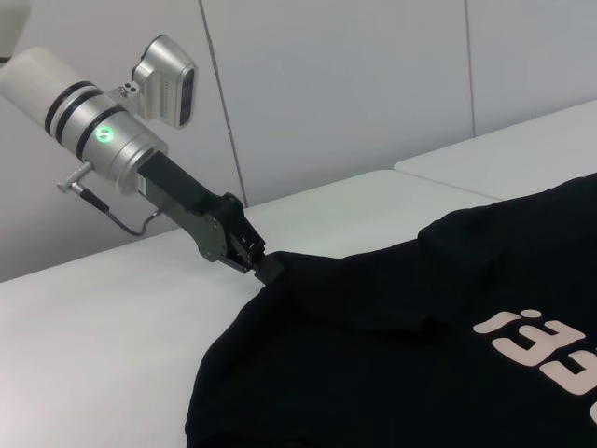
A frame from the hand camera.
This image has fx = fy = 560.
Now find how far the spot at (51, 355) is from the spot at (65, 213).
Options: 1005 millimeters | 683 millimeters | 465 millimeters | 316 millimeters
Answer: 316 millimeters
What depth would a depth sensor at the camera report for the spot at (215, 235)?
Options: 470 millimeters | 281 millimeters | 168 millimeters
Answer: 470 millimeters
Need depth of the spot at (65, 213) from the camera.
Options: 78 millimeters | 356 millimeters | 167 millimeters | 759 millimeters
Answer: 759 millimeters
what is distance of the spot at (51, 355) to the camera
Options: 1019 millimeters | 489 millimeters | 2127 millimeters | 4438 millimeters
Answer: 489 millimeters
I want to know how far the spot at (206, 279) is from the camera.
Options: 124 millimeters | 267 millimeters | 1246 millimeters | 577 millimeters
Answer: 577 millimeters
How far are the spot at (542, 129) and the spot at (206, 279) from each other?
Options: 368 millimeters | 597 millimeters | 226 millimeters
Answer: 597 millimeters
Estimate the camera's range to the spot at (542, 129).
Options: 885 millimeters | 1350 millimeters | 2059 millimeters | 580 millimeters
Answer: 885 millimeters
